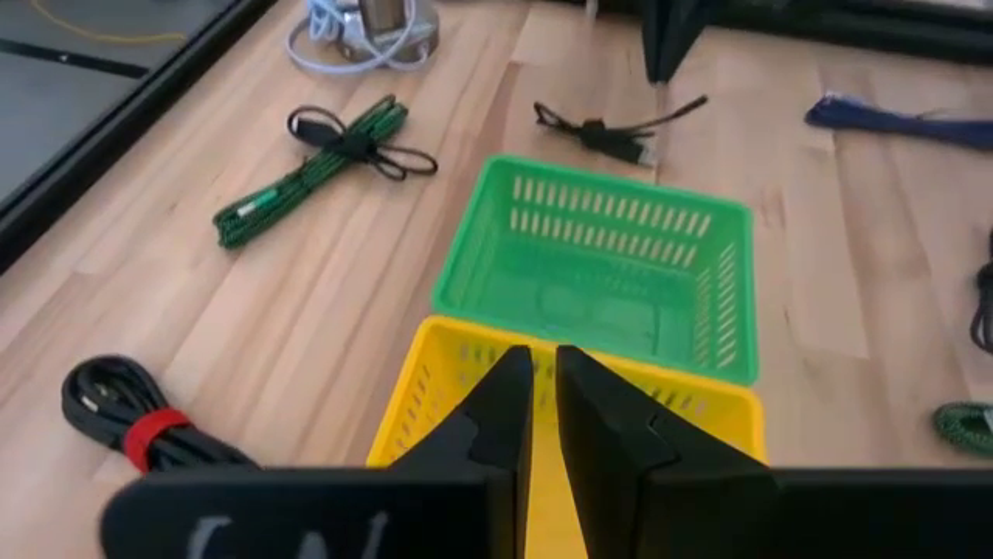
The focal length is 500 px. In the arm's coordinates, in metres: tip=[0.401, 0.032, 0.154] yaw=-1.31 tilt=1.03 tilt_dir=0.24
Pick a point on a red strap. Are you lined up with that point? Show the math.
Red strap: pixel (166, 418)
Spot straight below the gripper: (512, 539)
Offset right in the image ≈ -0.163 m
Offset up in the image ≈ 0.045 m
Image right, in the arm's axes = (cos(yaw), sin(yaw)) = (cos(-1.31), sin(-1.31)) = (0.258, -0.966)
Image up, in the arm's axes = (-sin(yaw), cos(yaw)) = (0.966, 0.258)
Move = offset right × image right + offset up × image up = -0.163 × (0.258, -0.966) + 0.045 × (0.966, 0.258) = (0.001, 0.169) m
Goal = tip + move = (0.401, 0.032) + (0.001, 0.169) = (0.402, 0.201) m
Distance to move = √(0.001² + 0.169²) = 0.169 m
Lined up (within 0.02 m)? 0.169 ≥ 0.02, so no
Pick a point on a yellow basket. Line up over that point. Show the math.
Yellow basket: pixel (456, 348)
Spot straight below the gripper: (512, 539)
Offset right in the image ≈ -0.027 m
Offset up in the image ≈ 0.072 m
Image right, in the arm's axes = (cos(yaw), sin(yaw)) = (cos(-1.31), sin(-1.31)) = (0.258, -0.966)
Image up, in the arm's axes = (-sin(yaw), cos(yaw)) = (0.966, 0.258)
Move = offset right × image right + offset up × image up = -0.027 × (0.258, -0.966) + 0.072 × (0.966, 0.258) = (0.063, 0.045) m
Goal = tip + move = (0.401, 0.032) + (0.063, 0.045) = (0.464, 0.077) m
Distance to move = √(0.063² + 0.045²) = 0.077 m
Lined up already (within 0.02 m)? 0.077 ≥ 0.02, so no
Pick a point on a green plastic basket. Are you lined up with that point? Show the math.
Green plastic basket: pixel (598, 263)
Spot straight below the gripper: (512, 539)
Offset right in the image ≈ 0.057 m
Offset up in the image ≈ 0.158 m
Image right, in the arm's axes = (cos(yaw), sin(yaw)) = (cos(-1.31), sin(-1.31)) = (0.258, -0.966)
Image up, in the arm's axes = (-sin(yaw), cos(yaw)) = (0.966, 0.258)
Move = offset right × image right + offset up × image up = 0.057 × (0.258, -0.966) + 0.158 × (0.966, 0.258) = (0.167, -0.014) m
Goal = tip + move = (0.401, 0.032) + (0.167, -0.014) = (0.568, 0.018) m
Distance to move = √(0.167² + (-0.014)²) = 0.168 m
Lined up (within 0.02 m)? 0.168 ≥ 0.02, so no
